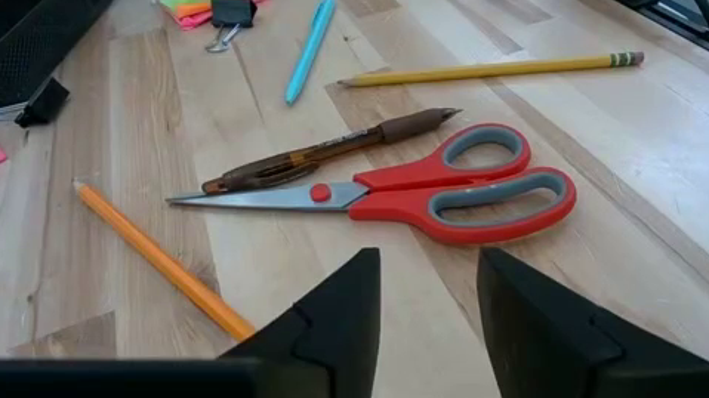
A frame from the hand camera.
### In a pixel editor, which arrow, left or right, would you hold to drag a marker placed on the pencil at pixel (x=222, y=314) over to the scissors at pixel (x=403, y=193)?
right

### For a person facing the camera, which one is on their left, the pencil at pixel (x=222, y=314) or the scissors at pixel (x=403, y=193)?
the scissors

